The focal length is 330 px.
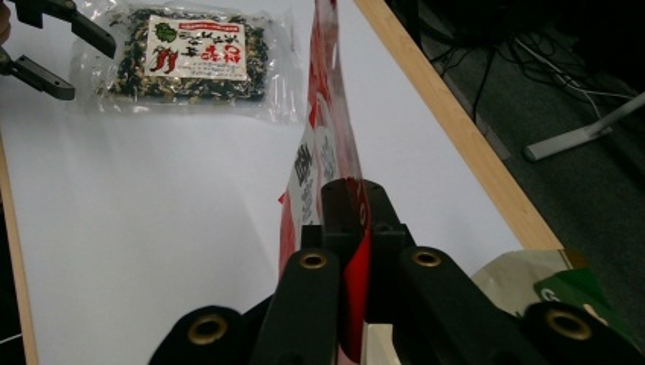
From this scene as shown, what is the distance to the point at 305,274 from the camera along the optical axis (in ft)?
0.217

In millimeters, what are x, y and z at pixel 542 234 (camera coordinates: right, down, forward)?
(299, 71, 446)

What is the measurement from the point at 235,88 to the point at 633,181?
1783 mm

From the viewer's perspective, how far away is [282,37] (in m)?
0.475

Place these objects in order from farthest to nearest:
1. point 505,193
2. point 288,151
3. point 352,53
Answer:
point 352,53, point 505,193, point 288,151

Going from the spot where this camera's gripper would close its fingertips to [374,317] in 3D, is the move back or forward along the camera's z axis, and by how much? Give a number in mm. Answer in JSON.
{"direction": "back", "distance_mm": 31}

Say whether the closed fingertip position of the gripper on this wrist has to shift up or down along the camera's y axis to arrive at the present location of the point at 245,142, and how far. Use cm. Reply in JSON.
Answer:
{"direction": "up", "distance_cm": 5.6}

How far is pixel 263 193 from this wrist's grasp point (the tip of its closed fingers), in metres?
0.278

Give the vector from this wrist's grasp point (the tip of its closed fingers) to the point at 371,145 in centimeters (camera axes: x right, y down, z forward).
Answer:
(5.7, -5.6, 32.5)

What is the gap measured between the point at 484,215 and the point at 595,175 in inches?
54.42

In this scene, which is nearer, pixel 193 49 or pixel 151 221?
pixel 151 221

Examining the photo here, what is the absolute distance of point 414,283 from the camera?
6.3cm

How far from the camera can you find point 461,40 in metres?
1.599

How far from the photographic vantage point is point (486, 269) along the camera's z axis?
0.933 feet

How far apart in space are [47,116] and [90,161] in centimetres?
7.9

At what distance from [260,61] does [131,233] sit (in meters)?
0.264

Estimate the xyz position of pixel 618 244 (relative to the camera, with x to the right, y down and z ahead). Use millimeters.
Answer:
(1156, 240, 1281)

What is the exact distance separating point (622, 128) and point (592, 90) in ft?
0.766

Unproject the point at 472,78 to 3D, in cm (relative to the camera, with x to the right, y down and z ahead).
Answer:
(69.8, -48.4, 152.9)

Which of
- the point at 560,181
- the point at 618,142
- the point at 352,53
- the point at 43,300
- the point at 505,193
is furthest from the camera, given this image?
the point at 618,142

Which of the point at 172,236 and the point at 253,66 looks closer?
the point at 172,236

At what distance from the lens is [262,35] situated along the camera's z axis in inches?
18.21

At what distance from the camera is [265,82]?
0.432 m

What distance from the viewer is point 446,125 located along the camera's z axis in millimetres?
500

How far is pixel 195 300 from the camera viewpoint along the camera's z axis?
321 millimetres

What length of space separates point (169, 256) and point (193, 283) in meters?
0.038

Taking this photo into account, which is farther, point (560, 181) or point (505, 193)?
point (560, 181)
